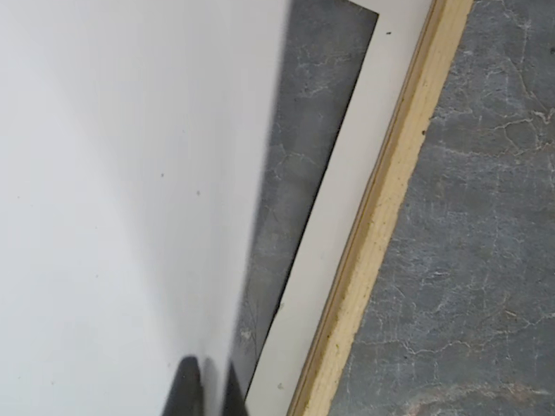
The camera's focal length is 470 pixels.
Question: i need the depth for the white mat board located at column 354, row 160
I need it in centimeters.
Answer: roughly 25.8 centimeters

Question: What's the z-distance of the spot at column 448, row 124 from the camera, in centimeters?
Answer: roughly 28.1 centimeters

Question: How far does the spot at column 483, row 58 sit from the white mat board located at column 354, row 160, in centimeters?
Answer: roughly 9.4 centimeters

